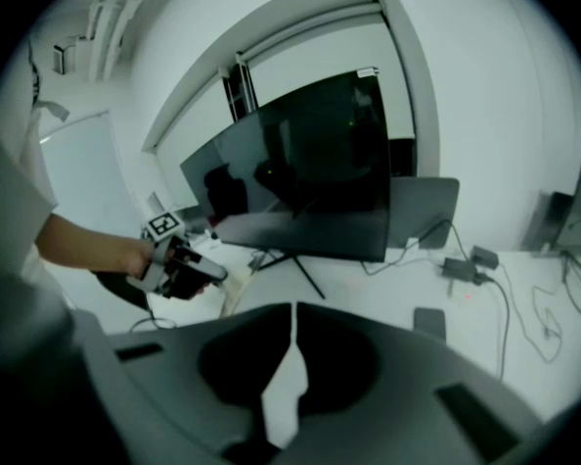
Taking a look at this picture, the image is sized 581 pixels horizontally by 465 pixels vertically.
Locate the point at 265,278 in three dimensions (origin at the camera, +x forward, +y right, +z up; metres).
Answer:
(0.510, -0.090, -0.165)

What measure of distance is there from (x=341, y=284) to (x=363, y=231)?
0.20m

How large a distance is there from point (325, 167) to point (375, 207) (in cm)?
11.4

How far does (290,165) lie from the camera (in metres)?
0.27

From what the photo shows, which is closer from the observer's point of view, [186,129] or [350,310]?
[350,310]

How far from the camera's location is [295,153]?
0.822ft

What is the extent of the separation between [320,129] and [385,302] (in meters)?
0.41

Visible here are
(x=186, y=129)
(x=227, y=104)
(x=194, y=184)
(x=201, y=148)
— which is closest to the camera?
(x=201, y=148)

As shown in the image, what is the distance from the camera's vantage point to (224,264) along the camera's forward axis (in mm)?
657

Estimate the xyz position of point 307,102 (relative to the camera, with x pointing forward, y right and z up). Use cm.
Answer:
(18.7, 2.6, 20.6)

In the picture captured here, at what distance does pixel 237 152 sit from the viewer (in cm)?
30.4

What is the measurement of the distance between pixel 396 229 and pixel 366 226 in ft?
0.80

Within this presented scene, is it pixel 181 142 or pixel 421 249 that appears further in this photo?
pixel 181 142

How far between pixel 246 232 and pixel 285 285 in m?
0.21

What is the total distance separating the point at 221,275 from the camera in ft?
0.89

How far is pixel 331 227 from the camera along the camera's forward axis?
0.31m

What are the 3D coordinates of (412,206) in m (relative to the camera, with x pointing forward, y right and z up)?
(0.355, 0.357, 0.078)

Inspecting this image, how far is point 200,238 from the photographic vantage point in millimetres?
1065

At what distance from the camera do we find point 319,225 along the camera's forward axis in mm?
325

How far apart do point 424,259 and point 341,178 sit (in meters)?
0.40

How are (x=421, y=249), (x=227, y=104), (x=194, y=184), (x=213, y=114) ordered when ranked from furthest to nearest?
(x=213, y=114) > (x=227, y=104) > (x=194, y=184) > (x=421, y=249)

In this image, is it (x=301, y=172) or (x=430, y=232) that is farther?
(x=430, y=232)

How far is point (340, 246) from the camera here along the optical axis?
0.33 m
